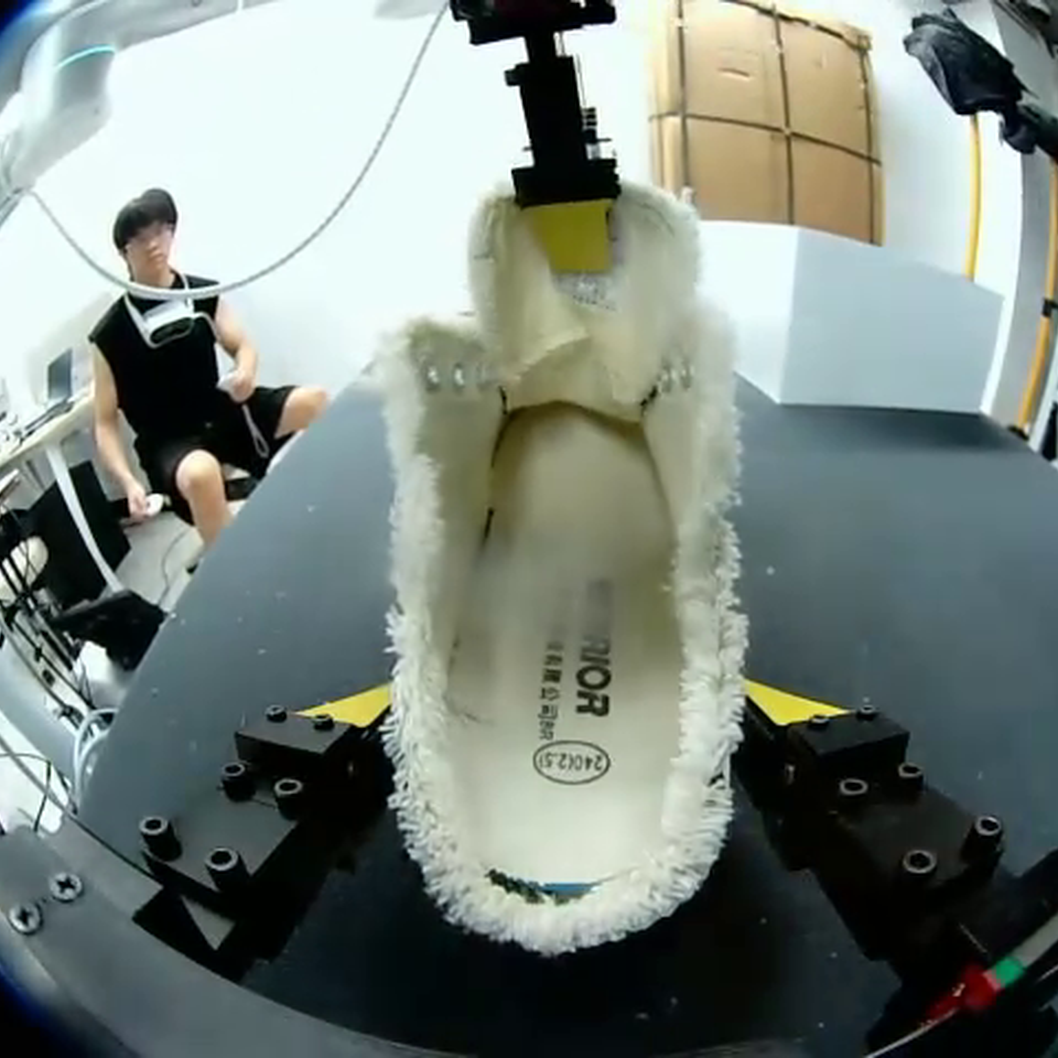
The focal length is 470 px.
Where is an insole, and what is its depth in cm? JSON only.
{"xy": [565, 677], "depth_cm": 11.5}
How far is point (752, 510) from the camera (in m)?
0.22
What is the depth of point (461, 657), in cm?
11.8
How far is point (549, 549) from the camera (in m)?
0.14
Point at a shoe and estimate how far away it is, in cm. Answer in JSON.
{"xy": [565, 622], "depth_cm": 12.7}
